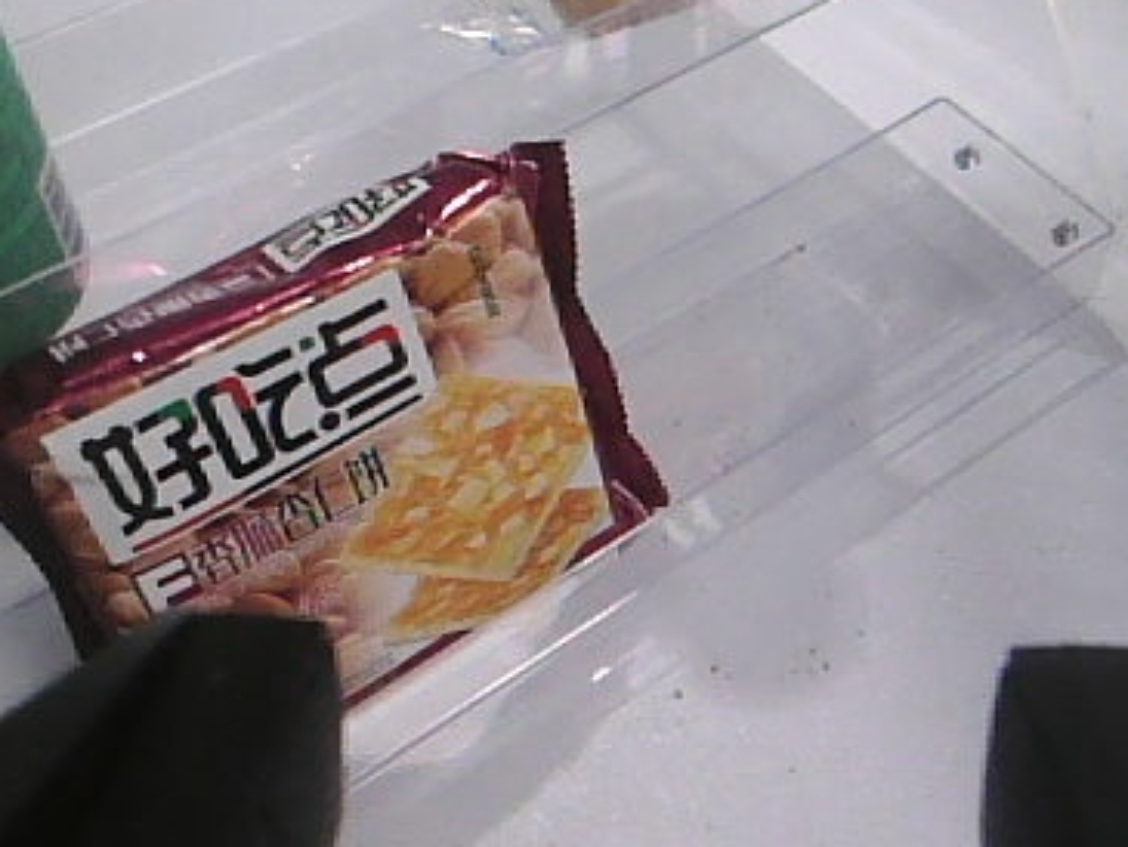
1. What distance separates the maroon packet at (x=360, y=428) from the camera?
34.2 cm.
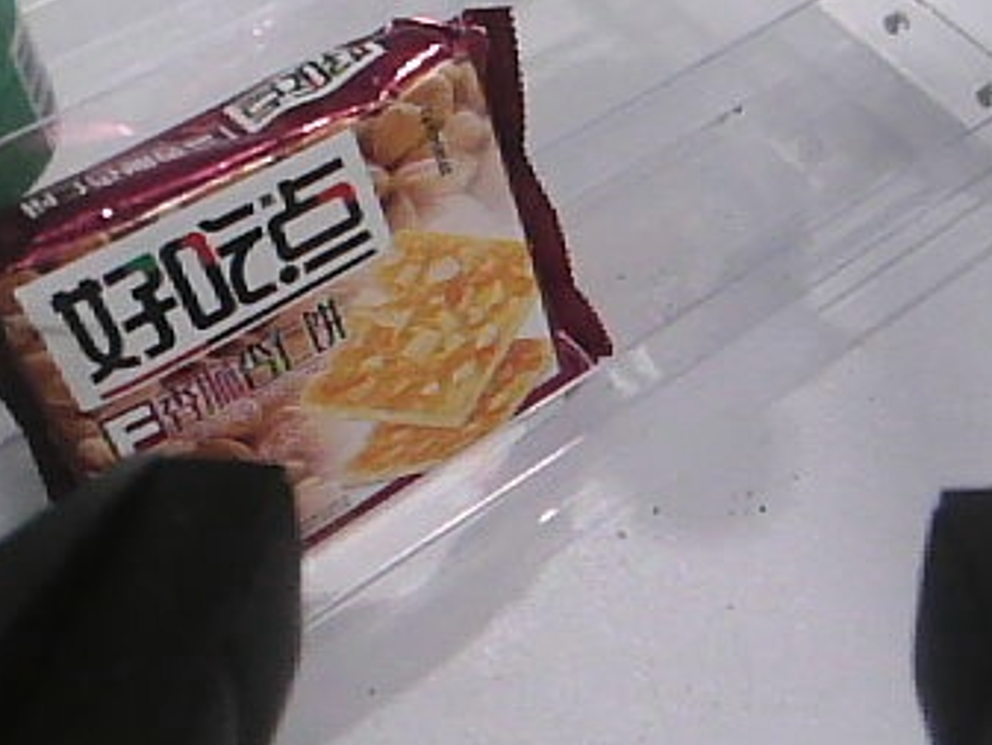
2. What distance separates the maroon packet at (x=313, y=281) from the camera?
34.0 cm.
